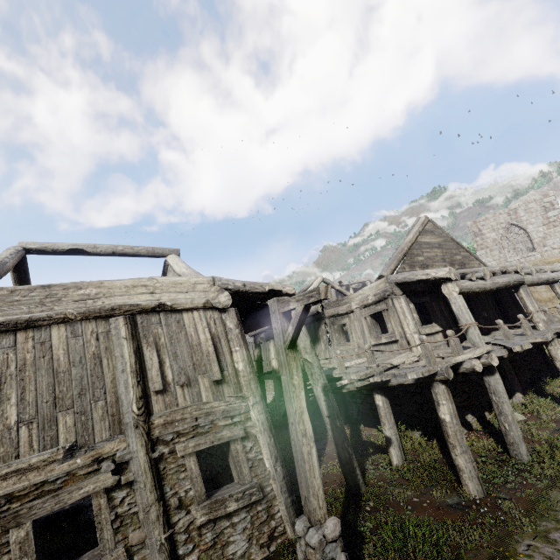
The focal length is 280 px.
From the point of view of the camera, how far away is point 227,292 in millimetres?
7047

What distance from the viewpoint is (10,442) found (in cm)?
437

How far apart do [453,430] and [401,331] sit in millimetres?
4374

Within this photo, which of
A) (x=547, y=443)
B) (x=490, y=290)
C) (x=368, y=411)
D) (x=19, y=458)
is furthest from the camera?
(x=368, y=411)

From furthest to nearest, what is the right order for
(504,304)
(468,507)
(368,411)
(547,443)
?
(504,304)
(368,411)
(547,443)
(468,507)

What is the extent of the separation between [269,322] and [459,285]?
20.5ft

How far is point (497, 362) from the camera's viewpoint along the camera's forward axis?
7.66 m

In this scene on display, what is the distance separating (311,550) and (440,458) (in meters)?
6.18

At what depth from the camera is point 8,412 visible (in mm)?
4477

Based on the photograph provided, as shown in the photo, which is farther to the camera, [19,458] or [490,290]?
[490,290]

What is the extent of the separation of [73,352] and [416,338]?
10007mm

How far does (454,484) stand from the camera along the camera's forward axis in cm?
682

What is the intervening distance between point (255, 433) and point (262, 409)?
503 mm

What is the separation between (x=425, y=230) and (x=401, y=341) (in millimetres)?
6232

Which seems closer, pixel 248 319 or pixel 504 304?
pixel 248 319

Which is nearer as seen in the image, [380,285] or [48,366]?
[48,366]

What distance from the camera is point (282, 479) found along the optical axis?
614 cm

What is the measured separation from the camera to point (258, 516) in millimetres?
5727

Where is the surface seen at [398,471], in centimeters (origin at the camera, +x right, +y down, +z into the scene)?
(333, 537, 787)

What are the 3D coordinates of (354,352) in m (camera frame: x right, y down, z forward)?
(3.44, 3.32, 12.86)

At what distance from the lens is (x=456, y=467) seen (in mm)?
6508

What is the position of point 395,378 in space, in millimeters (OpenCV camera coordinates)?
(3300, 2823, 8031)

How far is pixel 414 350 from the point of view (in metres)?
9.99
